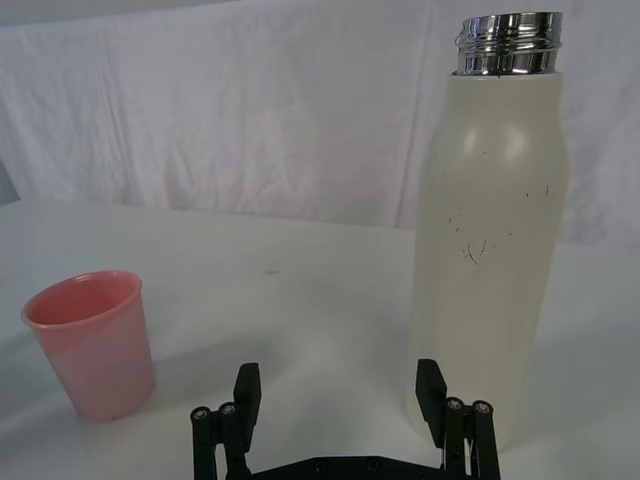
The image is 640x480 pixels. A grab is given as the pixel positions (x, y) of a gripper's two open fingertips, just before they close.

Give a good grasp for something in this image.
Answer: [[16, 362], [165, 309]]

